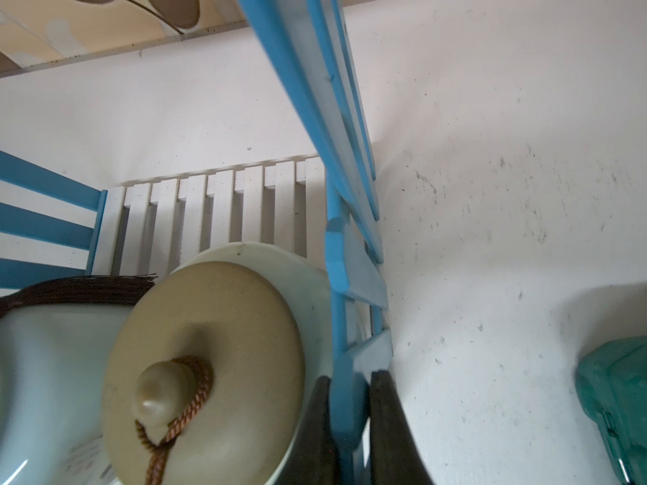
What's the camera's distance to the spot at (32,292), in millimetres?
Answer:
Estimated at 169 millimetres.
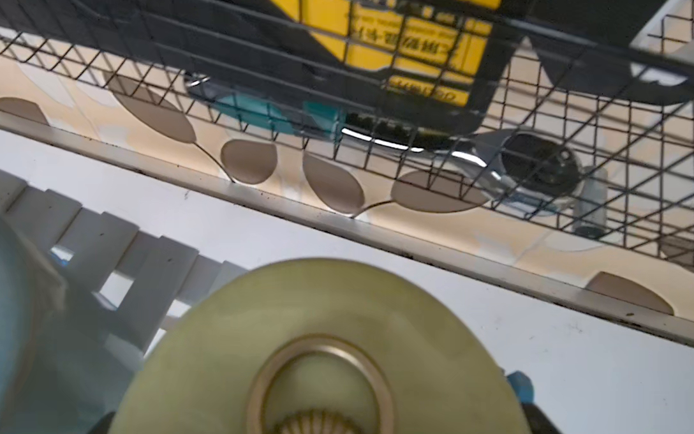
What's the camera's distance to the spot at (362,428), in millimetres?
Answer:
Estimated at 77 millimetres.
